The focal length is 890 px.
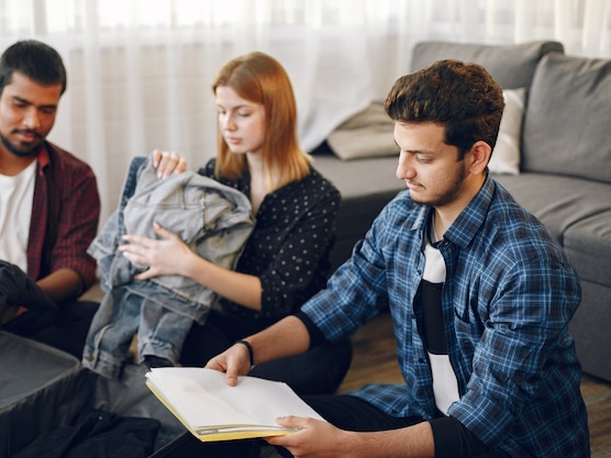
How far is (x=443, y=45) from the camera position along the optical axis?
3758 millimetres

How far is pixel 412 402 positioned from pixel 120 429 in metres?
0.59

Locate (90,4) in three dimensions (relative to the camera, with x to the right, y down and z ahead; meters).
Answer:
(-0.75, -0.79, 3.11)

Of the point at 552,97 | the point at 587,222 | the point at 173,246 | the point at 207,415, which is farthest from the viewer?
the point at 552,97

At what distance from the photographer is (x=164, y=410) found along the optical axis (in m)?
1.90

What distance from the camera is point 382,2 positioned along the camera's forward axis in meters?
3.98

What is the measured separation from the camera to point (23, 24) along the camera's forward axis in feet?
9.86

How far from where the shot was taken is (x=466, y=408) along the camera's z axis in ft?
4.89

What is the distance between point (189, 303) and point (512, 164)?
5.25ft

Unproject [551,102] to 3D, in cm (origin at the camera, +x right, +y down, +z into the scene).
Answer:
(90, -47, 326)

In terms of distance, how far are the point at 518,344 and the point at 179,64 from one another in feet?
7.45

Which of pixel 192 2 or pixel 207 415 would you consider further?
pixel 192 2

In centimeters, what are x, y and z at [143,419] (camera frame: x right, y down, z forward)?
(-34, 40, 186)

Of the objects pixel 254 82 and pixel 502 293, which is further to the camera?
pixel 254 82

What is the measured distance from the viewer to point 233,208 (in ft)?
7.14

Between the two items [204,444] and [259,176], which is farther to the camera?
[259,176]

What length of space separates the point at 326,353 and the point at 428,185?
738mm

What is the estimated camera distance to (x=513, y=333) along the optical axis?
1.49 m

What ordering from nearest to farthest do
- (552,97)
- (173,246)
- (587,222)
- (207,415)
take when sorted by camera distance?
1. (207,415)
2. (173,246)
3. (587,222)
4. (552,97)

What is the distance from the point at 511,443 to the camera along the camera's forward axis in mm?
1615

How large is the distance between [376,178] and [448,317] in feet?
5.38

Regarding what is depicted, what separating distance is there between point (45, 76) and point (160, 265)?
613 millimetres

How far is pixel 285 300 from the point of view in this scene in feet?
6.98
